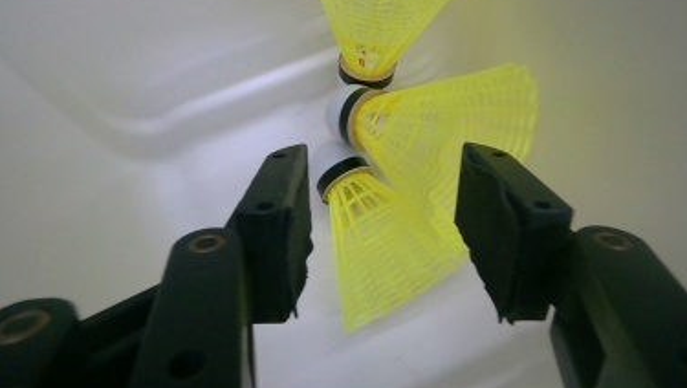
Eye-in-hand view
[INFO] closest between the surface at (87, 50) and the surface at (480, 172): the surface at (480, 172)
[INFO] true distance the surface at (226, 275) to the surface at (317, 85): 15.5 cm
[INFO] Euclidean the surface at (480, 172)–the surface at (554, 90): 15.2 cm
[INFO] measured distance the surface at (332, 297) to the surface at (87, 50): 17.0 cm
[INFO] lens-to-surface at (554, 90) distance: 21.3 cm
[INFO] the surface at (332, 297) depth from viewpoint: 19.7 cm
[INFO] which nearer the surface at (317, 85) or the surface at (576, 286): the surface at (576, 286)
